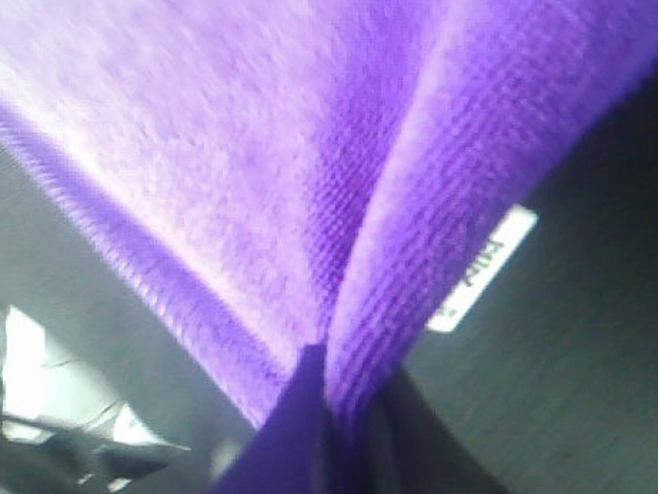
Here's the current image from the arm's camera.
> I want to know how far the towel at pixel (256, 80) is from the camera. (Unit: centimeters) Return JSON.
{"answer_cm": 18.5}
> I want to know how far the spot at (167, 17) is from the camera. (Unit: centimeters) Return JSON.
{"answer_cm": 20.1}
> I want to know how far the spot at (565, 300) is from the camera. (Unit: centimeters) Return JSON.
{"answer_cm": 15.9}
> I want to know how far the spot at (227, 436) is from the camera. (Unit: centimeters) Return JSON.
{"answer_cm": 26.6}
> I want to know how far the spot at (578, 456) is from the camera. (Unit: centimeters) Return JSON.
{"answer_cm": 17.3}
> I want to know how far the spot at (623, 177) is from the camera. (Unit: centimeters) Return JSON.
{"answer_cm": 14.2}
